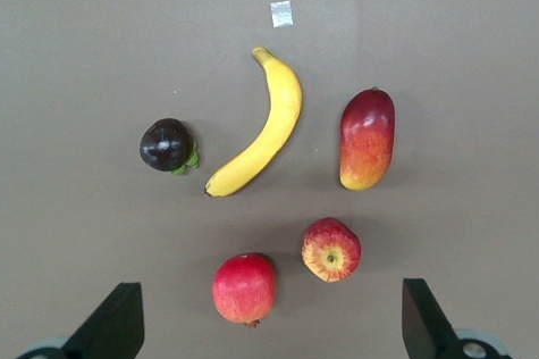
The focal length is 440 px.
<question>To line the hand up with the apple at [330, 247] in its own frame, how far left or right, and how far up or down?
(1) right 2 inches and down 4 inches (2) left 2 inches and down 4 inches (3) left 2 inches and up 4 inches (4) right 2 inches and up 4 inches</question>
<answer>1</answer>
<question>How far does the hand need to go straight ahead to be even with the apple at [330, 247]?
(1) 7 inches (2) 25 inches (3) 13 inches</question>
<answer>3</answer>
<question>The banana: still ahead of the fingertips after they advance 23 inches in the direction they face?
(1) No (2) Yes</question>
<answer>1</answer>
